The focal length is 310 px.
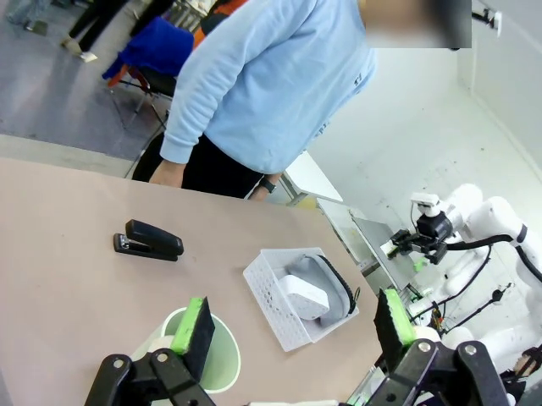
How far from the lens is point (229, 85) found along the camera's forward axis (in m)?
0.593

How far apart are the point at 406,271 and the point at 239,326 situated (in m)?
1.957

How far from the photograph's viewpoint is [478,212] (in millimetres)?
704

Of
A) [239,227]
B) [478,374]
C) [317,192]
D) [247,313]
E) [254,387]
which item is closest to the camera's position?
[478,374]

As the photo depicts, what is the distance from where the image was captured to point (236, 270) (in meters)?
0.636

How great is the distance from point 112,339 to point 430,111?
3.633m

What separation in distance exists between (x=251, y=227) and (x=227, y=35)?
0.471m

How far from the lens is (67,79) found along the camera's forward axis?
178.5 cm

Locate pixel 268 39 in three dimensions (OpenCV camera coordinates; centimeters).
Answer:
(-0.7, -34.0, 55.7)

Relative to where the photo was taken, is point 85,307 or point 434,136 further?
point 434,136

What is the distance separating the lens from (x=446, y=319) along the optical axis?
2.154 metres

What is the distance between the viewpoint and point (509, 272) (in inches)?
93.56

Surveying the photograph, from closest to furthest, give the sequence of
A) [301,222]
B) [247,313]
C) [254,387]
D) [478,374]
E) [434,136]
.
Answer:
[478,374] → [254,387] → [247,313] → [301,222] → [434,136]

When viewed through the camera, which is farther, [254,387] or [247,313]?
[247,313]

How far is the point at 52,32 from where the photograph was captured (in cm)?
191.5

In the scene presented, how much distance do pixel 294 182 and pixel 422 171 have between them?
2.346 m

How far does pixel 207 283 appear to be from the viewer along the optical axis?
0.548 meters

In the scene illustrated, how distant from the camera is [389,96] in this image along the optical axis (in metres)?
2.772

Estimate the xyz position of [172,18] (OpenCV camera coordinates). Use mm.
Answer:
(-1065, -2034, 2739)

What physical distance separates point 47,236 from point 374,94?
290.6cm

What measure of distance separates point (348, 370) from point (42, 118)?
1.965 metres

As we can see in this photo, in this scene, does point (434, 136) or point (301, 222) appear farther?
point (434, 136)

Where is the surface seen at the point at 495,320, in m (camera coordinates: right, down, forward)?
(2.291, 1.158, 2.394)
